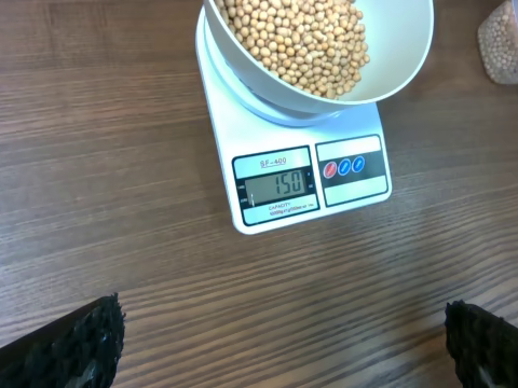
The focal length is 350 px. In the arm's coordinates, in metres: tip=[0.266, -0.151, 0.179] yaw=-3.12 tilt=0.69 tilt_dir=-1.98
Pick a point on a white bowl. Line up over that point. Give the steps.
White bowl: at (398, 19)
Where the gripper would land: (210, 274)
Error right in the image ≈ 0.127 m
Error up in the image ≈ 0.200 m
Image right, in the arm's axes = (cos(yaw), sin(yaw)) = (cos(-3.12), sin(-3.12)) = (-1.000, -0.022)
Image up, in the arm's axes = (-sin(yaw), cos(yaw)) = (0.022, -1.000)
Move = error right × image right + error up × image up = 0.127 × (-1.000, -0.022) + 0.200 × (0.022, -1.000) = (-0.123, -0.203) m
New position = tip + move = (0.266, -0.151) + (-0.123, -0.203) = (0.143, -0.354) m
Distance to move = √((-0.123)² + (-0.203)²) = 0.237 m
Already lined up (within 0.02 m)? 0.237 ≥ 0.02, so no
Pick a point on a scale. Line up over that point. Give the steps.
Scale: at (305, 160)
Where the gripper would land: (210, 274)
Error right in the image ≈ 0.072 m
Error up in the image ≈ 0.094 m
Image right, in the arm's axes = (cos(yaw), sin(yaw)) = (cos(-3.12), sin(-3.12)) = (-1.000, -0.022)
Image up, in the arm's axes = (-sin(yaw), cos(yaw)) = (0.022, -1.000)
Move = error right × image right + error up × image up = 0.072 × (-1.000, -0.022) + 0.094 × (0.022, -1.000) = (-0.070, -0.096) m
New position = tip + move = (0.266, -0.151) + (-0.070, -0.096) = (0.196, -0.247) m
Distance to move = √((-0.070)² + (-0.096)²) = 0.119 m
Already lined up (within 0.02 m)? 0.119 ≥ 0.02, so no
